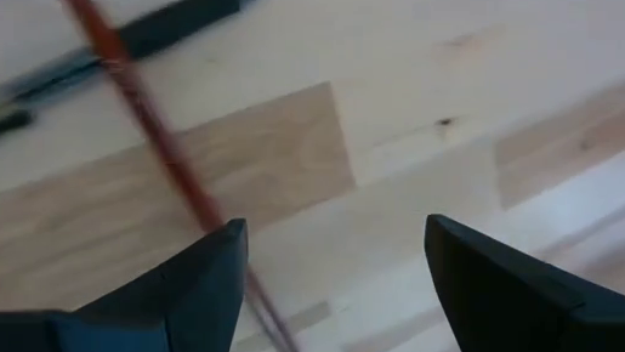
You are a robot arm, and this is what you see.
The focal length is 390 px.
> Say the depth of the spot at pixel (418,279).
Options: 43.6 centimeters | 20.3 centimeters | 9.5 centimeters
20.3 centimeters
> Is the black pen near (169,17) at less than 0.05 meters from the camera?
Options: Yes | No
No
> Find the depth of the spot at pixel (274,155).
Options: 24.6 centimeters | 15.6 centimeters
15.6 centimeters
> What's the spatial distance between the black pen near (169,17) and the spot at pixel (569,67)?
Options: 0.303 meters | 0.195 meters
0.195 meters
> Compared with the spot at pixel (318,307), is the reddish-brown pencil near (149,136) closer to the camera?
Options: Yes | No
Yes
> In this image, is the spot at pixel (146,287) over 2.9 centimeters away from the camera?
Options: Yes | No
Yes
